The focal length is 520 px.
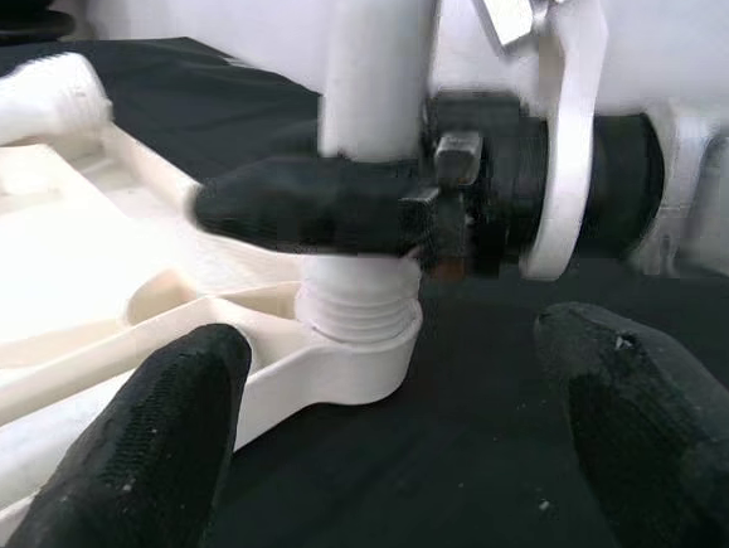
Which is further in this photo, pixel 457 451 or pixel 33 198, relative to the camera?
pixel 33 198

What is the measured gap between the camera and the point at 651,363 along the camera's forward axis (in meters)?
0.070

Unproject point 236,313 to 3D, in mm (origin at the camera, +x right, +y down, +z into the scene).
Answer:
(-53, 16, 208)

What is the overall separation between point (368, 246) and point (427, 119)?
43mm

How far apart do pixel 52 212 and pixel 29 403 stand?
17.7 centimetres

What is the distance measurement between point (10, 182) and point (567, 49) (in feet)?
1.098

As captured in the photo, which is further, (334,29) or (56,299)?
(56,299)

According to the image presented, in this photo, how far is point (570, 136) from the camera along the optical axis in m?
0.140

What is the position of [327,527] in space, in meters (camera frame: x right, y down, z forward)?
(-0.013, 0.091, 0.181)

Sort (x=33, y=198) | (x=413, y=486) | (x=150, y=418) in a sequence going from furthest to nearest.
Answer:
(x=33, y=198)
(x=413, y=486)
(x=150, y=418)

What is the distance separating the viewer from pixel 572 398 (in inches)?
3.35

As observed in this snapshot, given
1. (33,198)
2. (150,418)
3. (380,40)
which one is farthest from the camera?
(33,198)

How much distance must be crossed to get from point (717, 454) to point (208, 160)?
395 mm

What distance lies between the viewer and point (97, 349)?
7.26 inches

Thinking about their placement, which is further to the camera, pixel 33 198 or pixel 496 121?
pixel 33 198

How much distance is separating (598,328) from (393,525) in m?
0.134

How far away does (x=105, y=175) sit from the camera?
370 mm

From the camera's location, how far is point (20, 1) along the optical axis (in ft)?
2.897

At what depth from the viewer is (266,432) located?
210 millimetres

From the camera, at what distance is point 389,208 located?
0.147 metres

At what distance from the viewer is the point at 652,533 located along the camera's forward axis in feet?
0.218

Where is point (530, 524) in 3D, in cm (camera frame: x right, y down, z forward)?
(6.1, 9.2, 18.6)

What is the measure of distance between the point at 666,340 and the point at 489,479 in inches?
5.76
